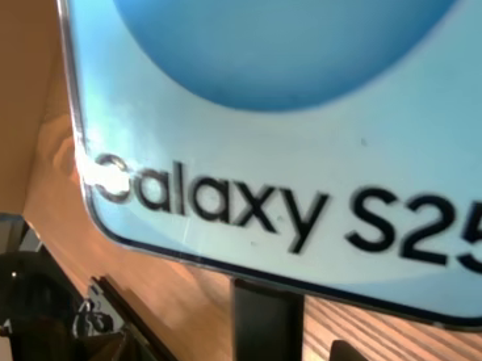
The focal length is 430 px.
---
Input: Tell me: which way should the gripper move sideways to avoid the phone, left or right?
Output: left
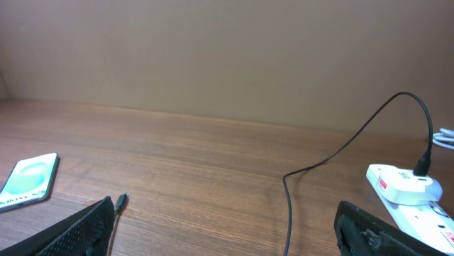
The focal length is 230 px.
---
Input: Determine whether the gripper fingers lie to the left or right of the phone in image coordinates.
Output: right
